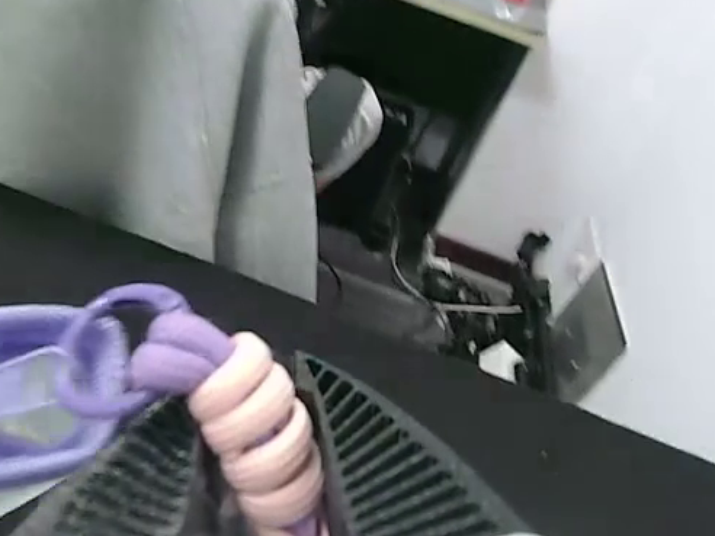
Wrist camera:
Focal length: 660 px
how far the point at (470, 493) from the point at (127, 238)
[centimetres] 39.2 centimetres
How far does the camera sit from the point at (346, 491) in centimetres? 9.8 centimetres
Now determine: the point at (127, 238) or the point at (372, 519), which is farther from the camera? The point at (127, 238)
Is distance camera to the point at (404, 366) smaller than 60 centimetres? Reply YES or NO. YES
quick check: the point at (470, 493) or the point at (157, 268) closer to cam? The point at (470, 493)
How far is the point at (16, 193) away from the point at (346, 491) in centimetres? 42.8 centimetres
Length of the straight line joining the point at (372, 519) and the point at (157, 268) in centimetres? 36.6 centimetres
